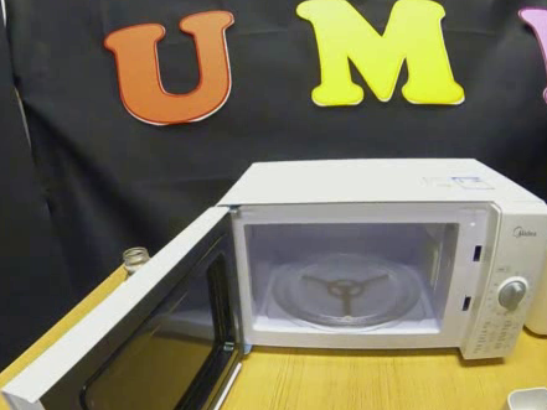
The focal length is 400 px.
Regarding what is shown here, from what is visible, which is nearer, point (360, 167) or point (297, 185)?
point (297, 185)

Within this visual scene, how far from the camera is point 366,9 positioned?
0.763 m

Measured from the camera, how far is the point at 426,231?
58.0cm

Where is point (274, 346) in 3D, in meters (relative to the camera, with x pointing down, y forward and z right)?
(0.225, 0.530, 0.008)

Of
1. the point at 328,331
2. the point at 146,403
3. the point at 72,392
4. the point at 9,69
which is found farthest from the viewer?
the point at 9,69

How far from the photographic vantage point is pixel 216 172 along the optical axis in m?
0.870

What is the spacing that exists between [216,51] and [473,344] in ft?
2.556

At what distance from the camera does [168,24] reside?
0.790 m

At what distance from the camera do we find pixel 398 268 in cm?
62.7

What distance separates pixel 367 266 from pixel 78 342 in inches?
20.26

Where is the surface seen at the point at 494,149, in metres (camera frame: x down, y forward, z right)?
(-0.156, 0.801, 0.511)

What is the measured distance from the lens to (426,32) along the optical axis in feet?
2.504

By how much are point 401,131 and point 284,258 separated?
0.419m

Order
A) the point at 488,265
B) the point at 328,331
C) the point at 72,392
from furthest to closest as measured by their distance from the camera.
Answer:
1. the point at 328,331
2. the point at 488,265
3. the point at 72,392

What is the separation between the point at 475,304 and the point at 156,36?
2.744 ft

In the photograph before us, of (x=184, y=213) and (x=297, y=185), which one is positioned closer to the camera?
(x=297, y=185)

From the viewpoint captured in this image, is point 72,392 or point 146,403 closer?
point 72,392

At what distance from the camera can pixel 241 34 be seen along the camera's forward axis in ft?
2.607

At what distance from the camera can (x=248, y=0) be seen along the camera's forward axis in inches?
30.39

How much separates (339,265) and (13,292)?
0.764 metres

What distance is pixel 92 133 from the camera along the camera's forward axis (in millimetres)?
846

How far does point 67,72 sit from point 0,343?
795mm

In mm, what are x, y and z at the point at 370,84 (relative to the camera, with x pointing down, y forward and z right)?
(-294, 806, 217)
